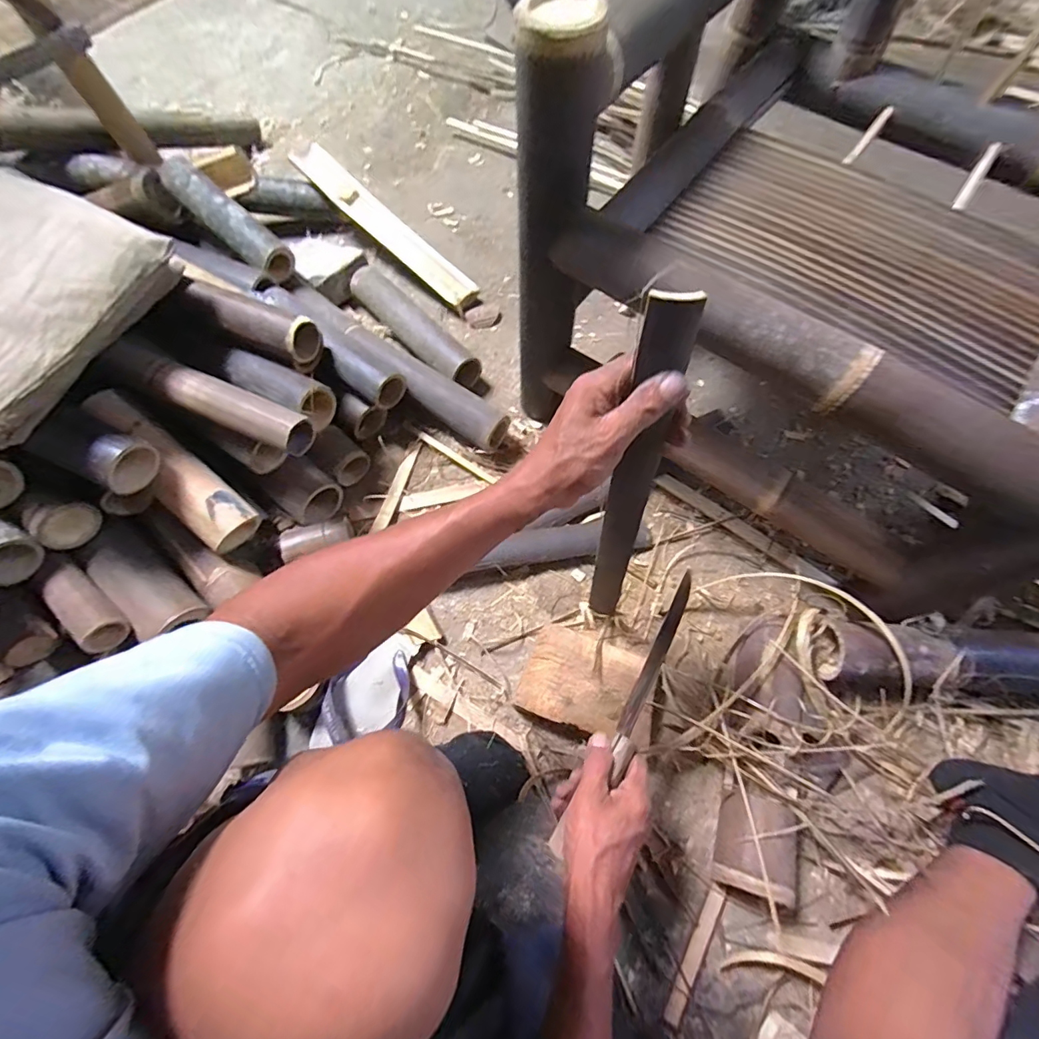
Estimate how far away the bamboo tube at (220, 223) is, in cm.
81.7
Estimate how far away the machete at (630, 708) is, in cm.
49.8
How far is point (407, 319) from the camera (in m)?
0.824
